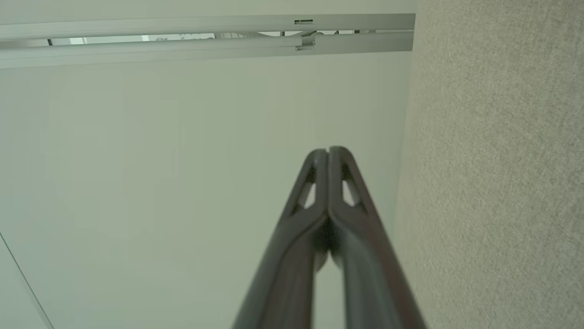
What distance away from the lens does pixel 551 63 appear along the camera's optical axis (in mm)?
171

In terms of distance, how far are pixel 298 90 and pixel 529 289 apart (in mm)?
612

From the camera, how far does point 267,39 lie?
0.71 m

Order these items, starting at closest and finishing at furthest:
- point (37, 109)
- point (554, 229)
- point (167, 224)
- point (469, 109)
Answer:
point (554, 229)
point (469, 109)
point (37, 109)
point (167, 224)

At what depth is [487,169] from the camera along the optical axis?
0.790ft

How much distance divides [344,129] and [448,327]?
1.737ft

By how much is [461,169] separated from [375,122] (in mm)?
536

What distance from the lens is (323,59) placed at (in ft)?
2.40

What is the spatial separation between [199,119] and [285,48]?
0.785ft

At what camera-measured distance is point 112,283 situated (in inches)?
41.56

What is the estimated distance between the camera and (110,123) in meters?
0.81

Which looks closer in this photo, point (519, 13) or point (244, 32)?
point (519, 13)

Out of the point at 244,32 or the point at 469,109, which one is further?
the point at 244,32

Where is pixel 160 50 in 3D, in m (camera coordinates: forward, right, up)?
(0.713, -0.251, 0.219)

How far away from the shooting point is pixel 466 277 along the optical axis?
28.6 centimetres

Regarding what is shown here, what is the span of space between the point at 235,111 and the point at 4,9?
46.3 cm

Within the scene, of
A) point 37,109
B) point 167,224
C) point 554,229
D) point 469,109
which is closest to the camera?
point 554,229

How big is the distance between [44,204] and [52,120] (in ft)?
0.76

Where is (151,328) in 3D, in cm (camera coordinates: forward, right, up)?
(115.4, -40.6, -47.4)

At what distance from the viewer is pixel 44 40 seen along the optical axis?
2.320 feet

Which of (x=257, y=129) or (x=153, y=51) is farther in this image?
(x=257, y=129)

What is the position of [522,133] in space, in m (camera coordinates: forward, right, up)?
(0.201, 0.130, 0.017)

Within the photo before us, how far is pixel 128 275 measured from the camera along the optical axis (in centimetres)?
103.9
